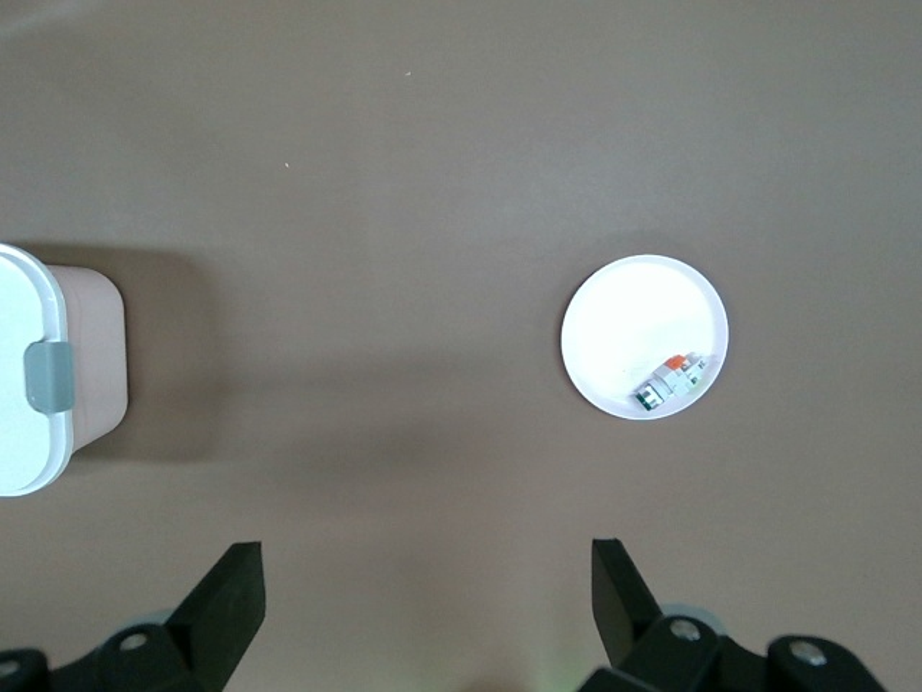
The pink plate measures 186 mm across.
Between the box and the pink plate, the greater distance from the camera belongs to the pink plate.
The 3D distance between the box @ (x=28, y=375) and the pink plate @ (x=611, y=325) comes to 576 mm.
